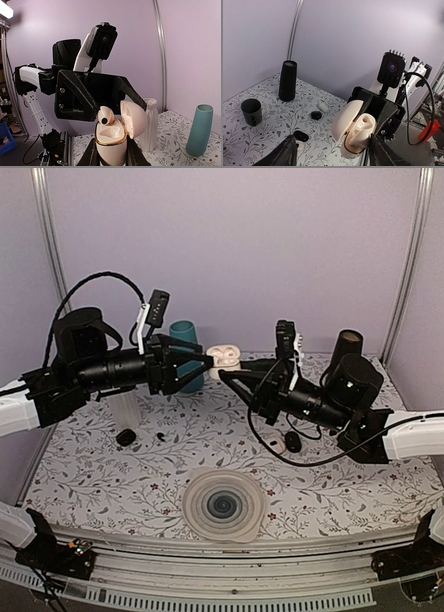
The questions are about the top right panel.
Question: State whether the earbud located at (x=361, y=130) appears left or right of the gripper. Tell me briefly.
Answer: Looks like right.

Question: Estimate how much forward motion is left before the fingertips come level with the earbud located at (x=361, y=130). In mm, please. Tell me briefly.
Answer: Roughly 7 millimetres.

